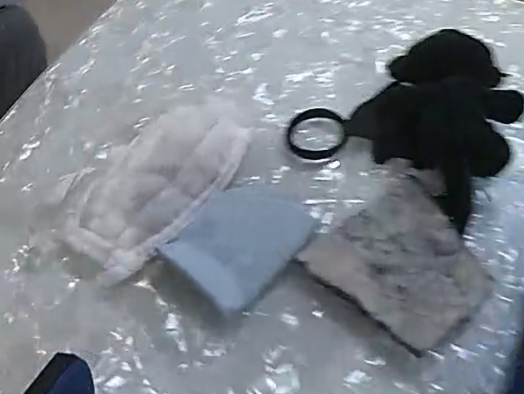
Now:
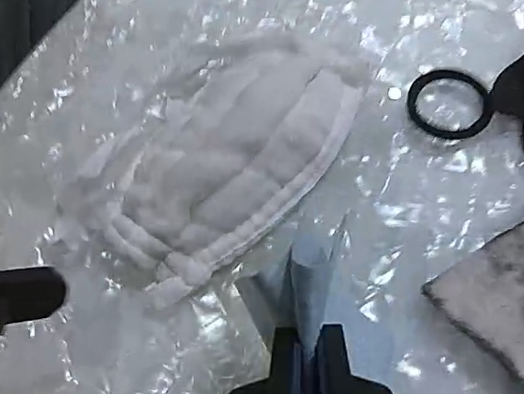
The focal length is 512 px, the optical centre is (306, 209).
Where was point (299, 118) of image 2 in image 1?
[204, 151]
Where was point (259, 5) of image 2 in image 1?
[181, 74]
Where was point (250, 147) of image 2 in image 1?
[169, 173]
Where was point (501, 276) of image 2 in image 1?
[350, 244]
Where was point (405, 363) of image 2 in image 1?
[286, 314]
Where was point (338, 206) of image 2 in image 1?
[234, 211]
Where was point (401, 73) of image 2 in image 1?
[284, 116]
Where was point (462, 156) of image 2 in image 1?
[326, 170]
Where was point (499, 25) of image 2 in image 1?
[362, 73]
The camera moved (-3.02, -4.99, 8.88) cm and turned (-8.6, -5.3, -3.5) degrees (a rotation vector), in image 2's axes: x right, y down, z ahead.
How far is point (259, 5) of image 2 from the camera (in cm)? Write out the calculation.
Same point in image 1: (181, 74)
Lens distortion: too large to triangulate
Depth by eye ≈ 32.7 cm
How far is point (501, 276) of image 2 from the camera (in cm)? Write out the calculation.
Same point in image 1: (350, 244)
Lens distortion: too large to triangulate
Depth by eye ≈ 20.9 cm
